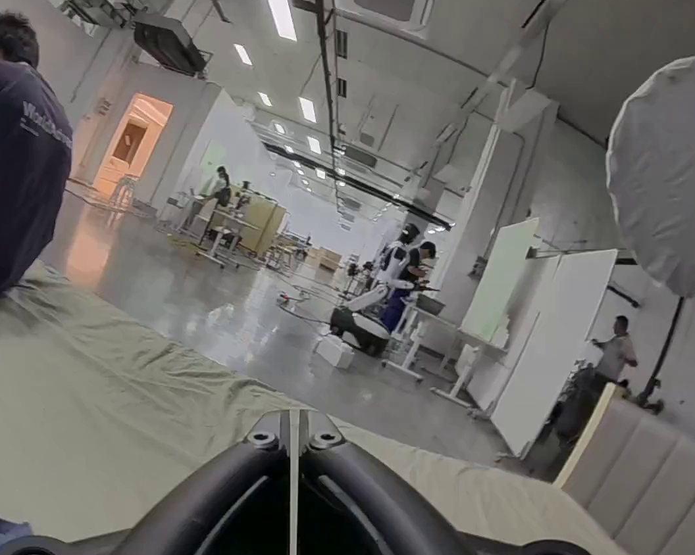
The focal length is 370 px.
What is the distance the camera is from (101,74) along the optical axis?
210.66 inches

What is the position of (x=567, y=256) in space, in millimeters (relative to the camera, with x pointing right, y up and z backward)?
(2076, 160, -3170)

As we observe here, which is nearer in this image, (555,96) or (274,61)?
(555,96)

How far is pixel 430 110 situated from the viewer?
7.10m

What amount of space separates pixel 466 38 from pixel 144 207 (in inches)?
251.03

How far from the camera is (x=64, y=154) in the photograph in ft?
1.98

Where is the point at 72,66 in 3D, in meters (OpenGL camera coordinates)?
(-5.228, 4.090, -5.116)

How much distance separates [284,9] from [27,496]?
4988 millimetres

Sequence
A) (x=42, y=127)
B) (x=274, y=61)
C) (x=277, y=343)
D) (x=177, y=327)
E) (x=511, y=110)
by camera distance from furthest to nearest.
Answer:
(x=274, y=61) → (x=511, y=110) → (x=277, y=343) → (x=177, y=327) → (x=42, y=127)

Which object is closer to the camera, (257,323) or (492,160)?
(257,323)

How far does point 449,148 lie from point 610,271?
17.441 ft

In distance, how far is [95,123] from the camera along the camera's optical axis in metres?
5.71

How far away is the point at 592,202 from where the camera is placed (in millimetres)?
6404

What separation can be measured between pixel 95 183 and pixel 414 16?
6417 mm

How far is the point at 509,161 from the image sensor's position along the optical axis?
591.7cm

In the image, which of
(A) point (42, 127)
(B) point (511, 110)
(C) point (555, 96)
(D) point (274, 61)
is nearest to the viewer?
(A) point (42, 127)

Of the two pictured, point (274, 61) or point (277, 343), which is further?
point (274, 61)

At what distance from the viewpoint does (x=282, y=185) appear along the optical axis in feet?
24.49

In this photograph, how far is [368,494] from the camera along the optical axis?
73 mm

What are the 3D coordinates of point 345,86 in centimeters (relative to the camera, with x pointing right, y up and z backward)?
(4.2, 417.4, -752.4)

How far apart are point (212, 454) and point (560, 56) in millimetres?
6136

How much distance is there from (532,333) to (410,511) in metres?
3.70

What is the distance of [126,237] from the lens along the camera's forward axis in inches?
166.94
